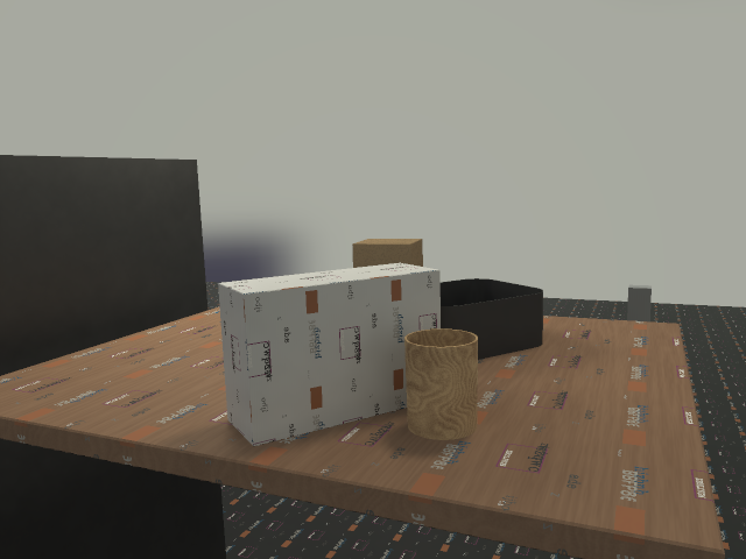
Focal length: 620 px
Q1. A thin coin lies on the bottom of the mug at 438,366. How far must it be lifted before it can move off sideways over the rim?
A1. Approximately 99 millimetres

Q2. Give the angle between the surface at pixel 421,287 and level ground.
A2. Approximately 90°

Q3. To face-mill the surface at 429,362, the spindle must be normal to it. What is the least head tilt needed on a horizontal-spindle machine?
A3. Approximately 1°

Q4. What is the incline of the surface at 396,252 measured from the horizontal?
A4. Approximately 90°

